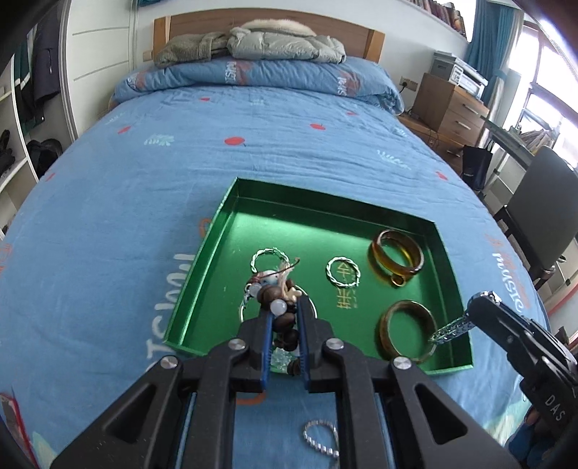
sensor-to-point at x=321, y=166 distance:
397mm
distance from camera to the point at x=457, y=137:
1194mm
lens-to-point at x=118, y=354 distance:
146mm
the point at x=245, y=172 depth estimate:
345mm
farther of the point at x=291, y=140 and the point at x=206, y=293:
the point at x=291, y=140
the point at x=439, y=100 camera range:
1082mm
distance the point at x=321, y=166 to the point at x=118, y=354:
422mm
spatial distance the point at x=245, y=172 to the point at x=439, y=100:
1685mm
